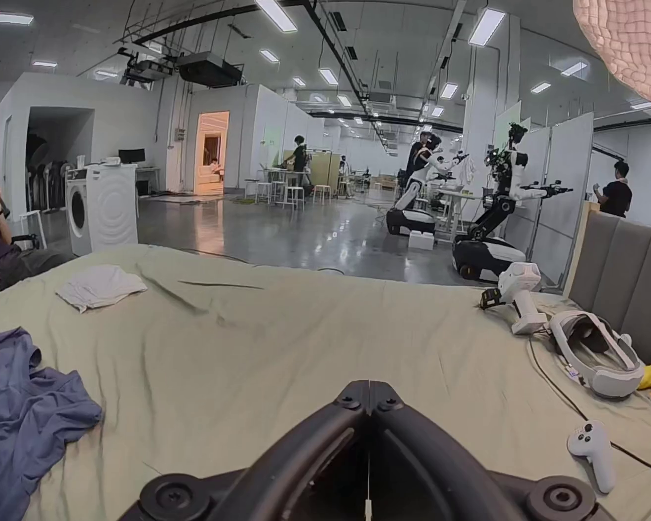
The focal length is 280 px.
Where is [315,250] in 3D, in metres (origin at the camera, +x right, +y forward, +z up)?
(-0.105, 2.925, 0.108)

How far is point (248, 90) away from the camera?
6096 mm

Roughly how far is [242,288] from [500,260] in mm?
2185

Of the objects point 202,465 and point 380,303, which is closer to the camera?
point 202,465

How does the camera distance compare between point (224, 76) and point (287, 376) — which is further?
point (224, 76)

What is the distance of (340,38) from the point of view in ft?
18.34

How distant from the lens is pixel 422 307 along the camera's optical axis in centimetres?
71.9

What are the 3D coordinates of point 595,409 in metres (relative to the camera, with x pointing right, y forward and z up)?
(0.478, 0.293, -0.282)

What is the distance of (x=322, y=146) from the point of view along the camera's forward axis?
6740 millimetres

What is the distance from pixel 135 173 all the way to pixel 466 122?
5.70 metres

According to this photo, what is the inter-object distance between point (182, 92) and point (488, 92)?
7.33 meters

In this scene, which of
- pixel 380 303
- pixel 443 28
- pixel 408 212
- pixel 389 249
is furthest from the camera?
pixel 443 28

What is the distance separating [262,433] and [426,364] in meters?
0.32

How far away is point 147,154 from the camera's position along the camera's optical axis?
6.08 meters

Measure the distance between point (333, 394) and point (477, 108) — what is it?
6.09m

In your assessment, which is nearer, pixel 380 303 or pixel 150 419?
pixel 150 419

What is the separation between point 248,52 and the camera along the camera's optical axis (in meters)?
5.77

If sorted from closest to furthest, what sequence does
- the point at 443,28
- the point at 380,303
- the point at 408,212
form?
the point at 380,303
the point at 408,212
the point at 443,28

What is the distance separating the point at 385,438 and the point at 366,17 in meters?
7.24

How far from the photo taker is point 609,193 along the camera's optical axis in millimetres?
2286

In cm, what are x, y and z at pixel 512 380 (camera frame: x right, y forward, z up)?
(34.8, 42.0, -23.3)

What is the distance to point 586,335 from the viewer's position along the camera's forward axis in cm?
48.6

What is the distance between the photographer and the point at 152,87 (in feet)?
18.40
